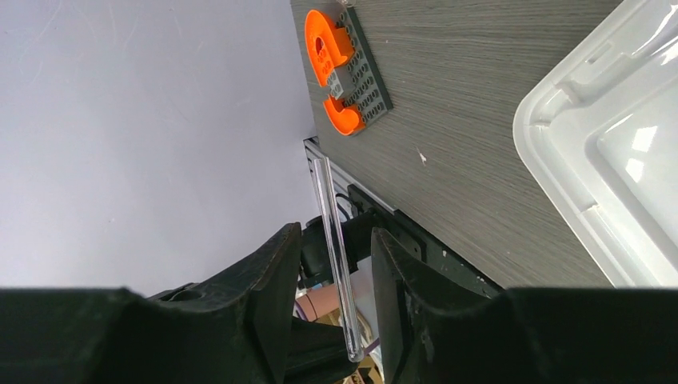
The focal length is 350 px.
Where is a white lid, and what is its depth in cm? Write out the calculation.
Position in the image: (596, 120)
Endpoints: (595, 30), (595, 260)
Apparent size = 260 − 30 = 230 px
Physical size ≈ 13.6 cm
Depth = focal length × physical size / apparent size = 350 × 13.6 / 230 = 20.7 cm
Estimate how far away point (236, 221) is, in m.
0.760
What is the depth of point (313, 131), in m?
0.755
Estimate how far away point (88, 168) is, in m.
0.586
